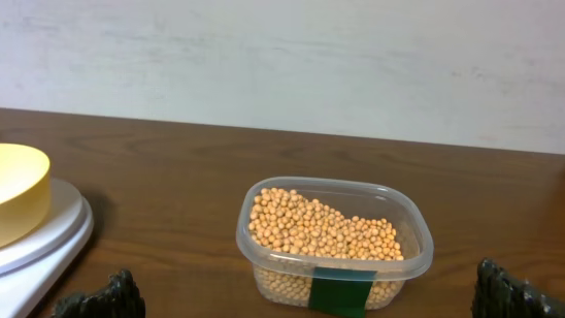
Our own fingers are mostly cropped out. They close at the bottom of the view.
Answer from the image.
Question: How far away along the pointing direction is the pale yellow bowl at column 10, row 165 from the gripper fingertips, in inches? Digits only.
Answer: 8.4

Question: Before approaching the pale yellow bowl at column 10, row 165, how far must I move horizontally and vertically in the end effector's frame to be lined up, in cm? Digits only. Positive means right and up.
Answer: (-27.1, -4.1)

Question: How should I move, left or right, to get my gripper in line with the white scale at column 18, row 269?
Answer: left

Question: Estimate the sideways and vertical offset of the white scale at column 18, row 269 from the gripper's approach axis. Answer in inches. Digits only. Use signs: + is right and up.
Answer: (-9.0, -4.1)

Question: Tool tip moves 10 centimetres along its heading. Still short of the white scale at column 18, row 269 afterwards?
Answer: yes

